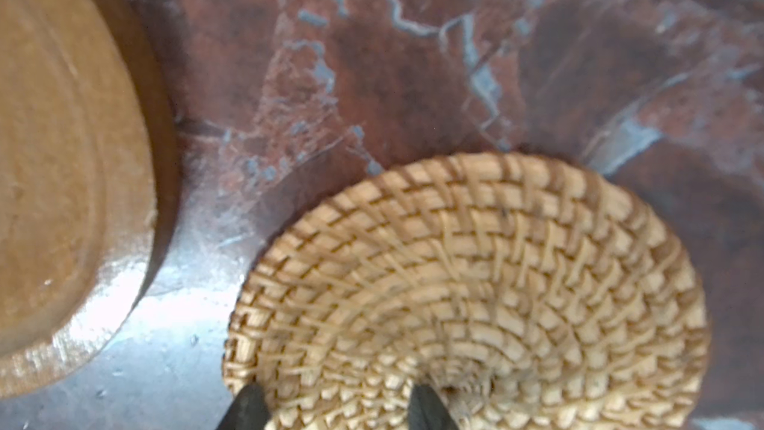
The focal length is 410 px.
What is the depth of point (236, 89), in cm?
7.7
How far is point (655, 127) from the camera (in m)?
0.077
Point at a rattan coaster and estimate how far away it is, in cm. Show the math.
Pixel: (486, 306)
Edge pixels: (228, 339), (708, 339)
Apparent size = 708 - 228 = 480 px
Physical size: about 10.0 cm
Distance from the camera = focal length * physical size / apparent size = 410 * 10.0 / 480 = 8.5 cm
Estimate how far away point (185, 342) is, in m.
0.098
